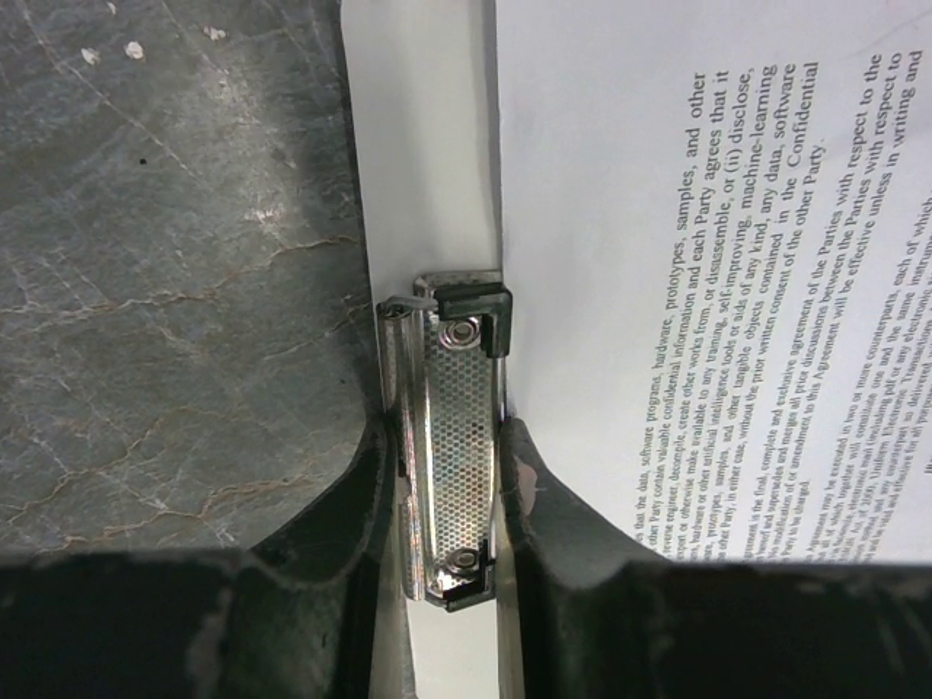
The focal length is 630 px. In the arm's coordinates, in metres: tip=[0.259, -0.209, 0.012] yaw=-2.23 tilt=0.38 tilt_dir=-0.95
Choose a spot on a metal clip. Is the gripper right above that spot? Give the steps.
Metal clip: at (444, 326)
Going straight down, the gripper lands at: (453, 430)
Gap right in the picture: about -0.001 m
Gap up in the picture: about 0.028 m
Picture right, in the arm's axes = (cos(yaw), sin(yaw)) = (cos(-2.23), sin(-2.23)) = (-0.612, -0.790)
Picture up, in the arm's axes = (-sin(yaw), cos(yaw)) = (0.790, -0.612)
Move = gap right * picture right + gap up * picture up = -0.001 * (-0.612, -0.790) + 0.028 * (0.790, -0.612) = (0.023, -0.016) m
Target = tip + move = (0.259, -0.209) + (0.023, -0.016) = (0.282, -0.225) m
Length of the move = sqrt(0.023^2 + (-0.016)^2) = 0.028 m
Lined up (within 0.02 m)? 0.028 >= 0.02, so no
